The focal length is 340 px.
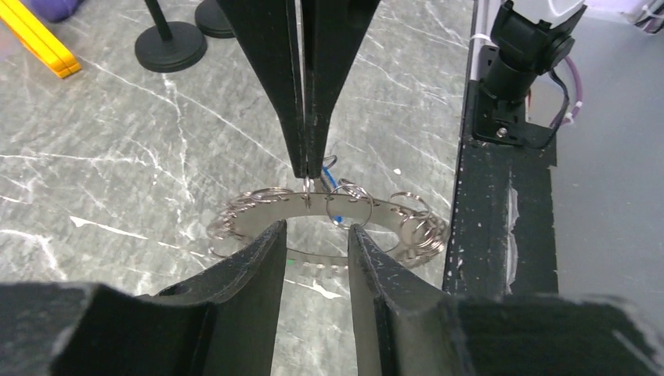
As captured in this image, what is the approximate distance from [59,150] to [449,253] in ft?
1.674

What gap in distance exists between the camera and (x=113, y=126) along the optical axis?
0.463 meters

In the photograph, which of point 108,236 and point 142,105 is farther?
point 142,105

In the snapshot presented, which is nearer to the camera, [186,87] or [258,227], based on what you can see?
[258,227]

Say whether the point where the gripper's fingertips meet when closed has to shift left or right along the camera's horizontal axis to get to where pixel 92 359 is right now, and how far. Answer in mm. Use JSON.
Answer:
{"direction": "left", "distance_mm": 17}

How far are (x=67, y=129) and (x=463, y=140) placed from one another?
0.543 meters

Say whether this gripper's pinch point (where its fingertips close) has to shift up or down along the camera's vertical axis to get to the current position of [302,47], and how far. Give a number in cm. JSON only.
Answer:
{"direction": "up", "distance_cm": 5.9}

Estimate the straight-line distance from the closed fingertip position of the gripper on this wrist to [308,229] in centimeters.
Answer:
24.6

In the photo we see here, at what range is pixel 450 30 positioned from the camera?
0.589 meters

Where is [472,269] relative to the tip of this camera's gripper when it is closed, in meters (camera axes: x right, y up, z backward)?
(0.162, -0.070, -0.222)

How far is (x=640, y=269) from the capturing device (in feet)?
1.222

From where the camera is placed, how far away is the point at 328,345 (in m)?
0.331

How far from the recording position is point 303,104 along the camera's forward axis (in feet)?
0.375

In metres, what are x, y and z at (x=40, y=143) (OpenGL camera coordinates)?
(-0.388, 0.062, -0.446)

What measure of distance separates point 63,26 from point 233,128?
38.8cm

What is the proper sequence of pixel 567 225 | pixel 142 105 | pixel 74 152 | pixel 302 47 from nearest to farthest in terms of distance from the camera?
pixel 302 47 → pixel 567 225 → pixel 74 152 → pixel 142 105

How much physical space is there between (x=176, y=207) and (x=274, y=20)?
365mm

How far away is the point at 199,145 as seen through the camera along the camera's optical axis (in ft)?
1.477

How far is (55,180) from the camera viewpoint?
418 millimetres

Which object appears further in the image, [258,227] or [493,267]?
[493,267]

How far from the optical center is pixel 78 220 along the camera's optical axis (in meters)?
0.392

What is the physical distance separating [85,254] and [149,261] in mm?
73

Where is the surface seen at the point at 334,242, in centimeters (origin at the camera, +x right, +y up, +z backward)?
(0.4, -5.9, -38.5)

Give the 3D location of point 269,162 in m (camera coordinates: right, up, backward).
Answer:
(-0.079, 0.036, -0.438)

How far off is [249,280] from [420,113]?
1.474ft

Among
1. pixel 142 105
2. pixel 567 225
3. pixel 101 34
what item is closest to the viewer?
pixel 567 225

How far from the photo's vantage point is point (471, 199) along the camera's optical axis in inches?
16.35
